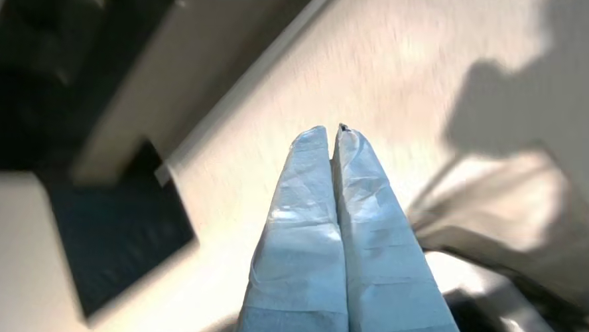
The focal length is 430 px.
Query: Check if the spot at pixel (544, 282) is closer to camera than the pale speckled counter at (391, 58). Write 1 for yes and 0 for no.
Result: 1
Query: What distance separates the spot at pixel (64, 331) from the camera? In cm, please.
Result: about 75.0 centimetres
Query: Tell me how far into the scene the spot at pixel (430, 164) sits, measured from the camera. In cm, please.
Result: about 38.1 centimetres
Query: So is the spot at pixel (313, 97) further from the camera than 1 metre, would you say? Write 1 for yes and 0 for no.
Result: 0
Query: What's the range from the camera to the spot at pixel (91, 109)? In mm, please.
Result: about 384 millimetres
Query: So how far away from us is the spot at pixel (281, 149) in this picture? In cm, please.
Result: about 47.9 centimetres
